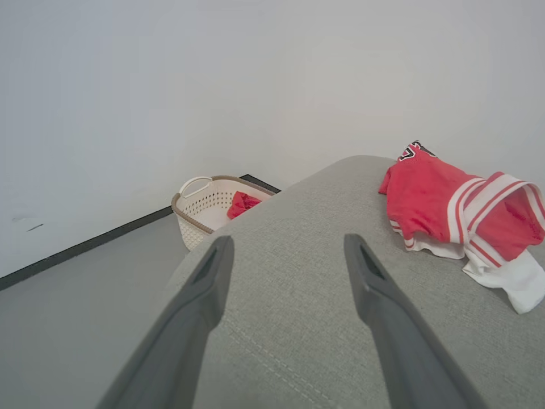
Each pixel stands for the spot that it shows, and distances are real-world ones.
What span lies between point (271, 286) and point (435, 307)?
145 mm

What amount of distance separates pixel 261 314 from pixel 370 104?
0.632 m

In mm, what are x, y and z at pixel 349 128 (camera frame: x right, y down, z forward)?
(214, -211, 757)

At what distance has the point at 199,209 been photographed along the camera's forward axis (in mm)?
788

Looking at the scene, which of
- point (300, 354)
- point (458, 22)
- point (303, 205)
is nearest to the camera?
point (300, 354)

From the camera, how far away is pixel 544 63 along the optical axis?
1.546ft

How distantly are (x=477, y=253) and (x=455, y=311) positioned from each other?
78 mm

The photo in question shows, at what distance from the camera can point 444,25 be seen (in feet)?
1.759

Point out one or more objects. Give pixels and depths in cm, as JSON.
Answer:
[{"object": "garment", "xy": [442, 199], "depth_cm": 28.8}, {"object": "basket", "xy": [203, 208], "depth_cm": 79.4}]

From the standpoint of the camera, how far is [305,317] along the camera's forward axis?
233 mm

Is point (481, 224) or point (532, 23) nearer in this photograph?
point (481, 224)

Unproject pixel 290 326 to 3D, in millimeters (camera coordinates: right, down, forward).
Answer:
(15, 99, 227)

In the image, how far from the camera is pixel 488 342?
0.692 ft

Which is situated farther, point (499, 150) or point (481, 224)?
point (499, 150)

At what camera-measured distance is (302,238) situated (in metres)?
0.302

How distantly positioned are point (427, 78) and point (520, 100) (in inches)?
7.51

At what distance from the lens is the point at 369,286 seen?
0.252 feet

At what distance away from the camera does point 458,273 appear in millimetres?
262
